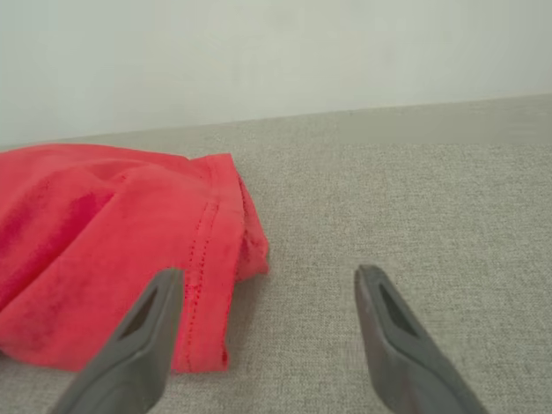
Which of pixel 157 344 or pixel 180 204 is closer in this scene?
pixel 157 344

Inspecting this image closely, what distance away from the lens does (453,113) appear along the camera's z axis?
1.107ft

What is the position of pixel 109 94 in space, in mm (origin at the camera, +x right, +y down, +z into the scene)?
(-209, -141, 572)

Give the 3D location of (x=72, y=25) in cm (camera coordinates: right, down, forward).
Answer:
(-23.6, -21.0, 53.6)

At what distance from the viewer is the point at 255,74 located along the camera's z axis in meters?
0.534

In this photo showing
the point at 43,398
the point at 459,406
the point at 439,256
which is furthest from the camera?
the point at 439,256

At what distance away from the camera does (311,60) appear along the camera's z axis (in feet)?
1.693

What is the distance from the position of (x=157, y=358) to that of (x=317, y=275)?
12.1cm

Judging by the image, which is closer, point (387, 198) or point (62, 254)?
point (62, 254)

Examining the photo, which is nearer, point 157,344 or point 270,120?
point 157,344

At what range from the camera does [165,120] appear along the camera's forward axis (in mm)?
579

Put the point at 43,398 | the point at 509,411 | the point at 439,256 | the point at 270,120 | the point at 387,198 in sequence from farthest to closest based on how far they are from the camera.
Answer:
1. the point at 270,120
2. the point at 387,198
3. the point at 439,256
4. the point at 43,398
5. the point at 509,411

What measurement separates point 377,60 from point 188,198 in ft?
1.279

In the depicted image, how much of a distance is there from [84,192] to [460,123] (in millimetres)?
258

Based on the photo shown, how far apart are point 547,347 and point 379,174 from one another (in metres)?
0.140

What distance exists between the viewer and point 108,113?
1.924 ft

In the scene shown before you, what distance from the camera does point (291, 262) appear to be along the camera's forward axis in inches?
8.15

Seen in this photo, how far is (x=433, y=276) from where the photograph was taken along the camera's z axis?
0.609ft

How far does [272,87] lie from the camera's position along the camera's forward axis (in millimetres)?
538

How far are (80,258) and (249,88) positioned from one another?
409 mm

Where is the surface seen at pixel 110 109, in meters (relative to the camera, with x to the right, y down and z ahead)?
(-0.213, -0.125, 0.584)

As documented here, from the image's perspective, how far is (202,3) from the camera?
0.505 metres
